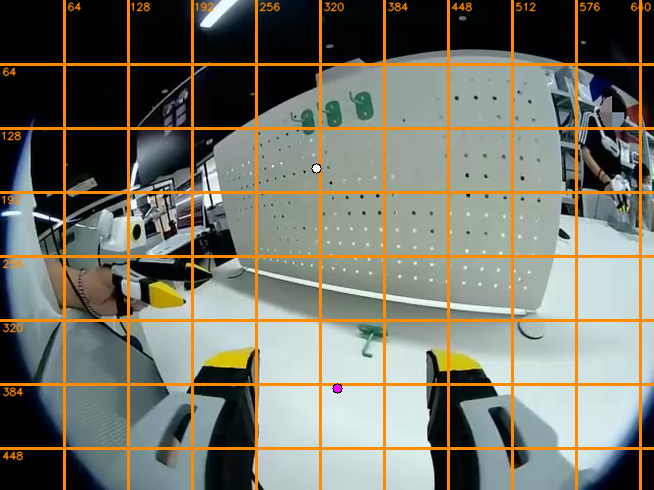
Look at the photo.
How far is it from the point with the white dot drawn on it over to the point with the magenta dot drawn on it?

approximately 32.5 centimeters

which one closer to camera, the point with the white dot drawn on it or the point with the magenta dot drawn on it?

the point with the magenta dot drawn on it

